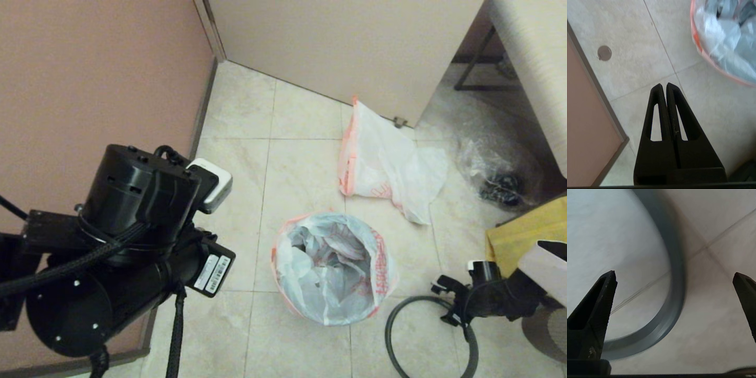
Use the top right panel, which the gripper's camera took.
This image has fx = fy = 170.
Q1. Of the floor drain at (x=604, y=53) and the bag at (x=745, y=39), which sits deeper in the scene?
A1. It would be the floor drain.

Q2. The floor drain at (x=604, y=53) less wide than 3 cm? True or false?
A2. false

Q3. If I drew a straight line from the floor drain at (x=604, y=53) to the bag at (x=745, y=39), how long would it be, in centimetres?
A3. Looks like 50.7 cm.

